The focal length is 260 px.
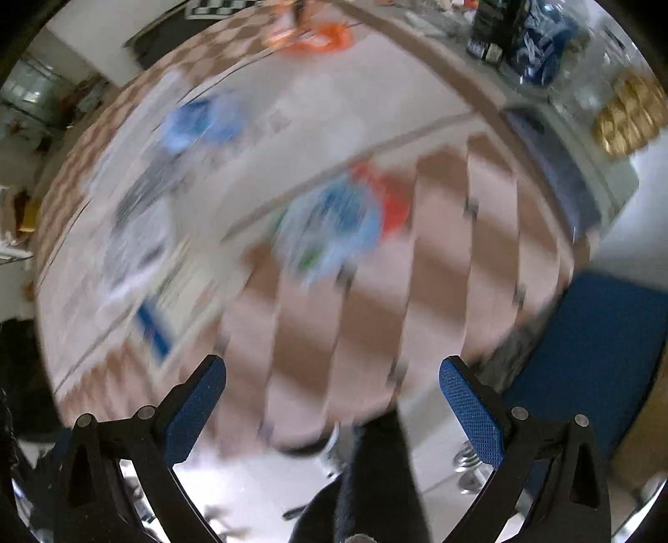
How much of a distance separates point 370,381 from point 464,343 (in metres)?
0.08

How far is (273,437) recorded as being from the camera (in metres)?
0.19

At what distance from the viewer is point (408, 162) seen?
0.647ft

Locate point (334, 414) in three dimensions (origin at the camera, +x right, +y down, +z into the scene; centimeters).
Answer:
(0.3, 10.4, 18.7)

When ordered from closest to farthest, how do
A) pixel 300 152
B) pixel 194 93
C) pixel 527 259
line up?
1. pixel 527 259
2. pixel 300 152
3. pixel 194 93

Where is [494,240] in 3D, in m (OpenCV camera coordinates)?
(0.136, -0.037, 0.181)

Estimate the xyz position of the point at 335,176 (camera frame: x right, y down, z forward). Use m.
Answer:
(0.003, -0.092, 0.205)

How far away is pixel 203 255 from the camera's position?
8.48 inches

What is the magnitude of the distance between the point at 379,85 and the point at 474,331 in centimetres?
25.7

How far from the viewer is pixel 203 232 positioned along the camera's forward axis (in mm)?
218

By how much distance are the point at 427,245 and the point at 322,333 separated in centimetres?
10.6

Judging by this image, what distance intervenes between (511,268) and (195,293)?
0.28m

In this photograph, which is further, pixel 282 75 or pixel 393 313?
pixel 282 75

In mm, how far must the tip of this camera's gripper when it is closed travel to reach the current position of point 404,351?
78

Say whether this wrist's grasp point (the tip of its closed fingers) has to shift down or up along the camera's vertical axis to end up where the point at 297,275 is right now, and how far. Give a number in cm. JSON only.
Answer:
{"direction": "up", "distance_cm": 4.3}

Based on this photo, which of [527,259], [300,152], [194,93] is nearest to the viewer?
[527,259]

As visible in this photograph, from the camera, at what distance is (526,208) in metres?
0.18

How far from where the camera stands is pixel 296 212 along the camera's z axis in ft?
0.68

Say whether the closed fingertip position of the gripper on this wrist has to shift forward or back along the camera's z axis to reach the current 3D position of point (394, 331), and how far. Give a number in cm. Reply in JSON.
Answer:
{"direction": "forward", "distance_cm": 5.8}

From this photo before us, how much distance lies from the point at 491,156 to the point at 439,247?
11.4 cm

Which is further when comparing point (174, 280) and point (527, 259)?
point (174, 280)

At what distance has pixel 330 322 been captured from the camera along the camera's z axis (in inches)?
7.64

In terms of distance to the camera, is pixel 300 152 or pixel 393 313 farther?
pixel 300 152

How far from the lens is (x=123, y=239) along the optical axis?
0.24m

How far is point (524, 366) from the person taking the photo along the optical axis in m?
0.42

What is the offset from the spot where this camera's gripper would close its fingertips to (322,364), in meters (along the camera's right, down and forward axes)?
(-0.008, 0.025, 0.063)

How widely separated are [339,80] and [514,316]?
291mm
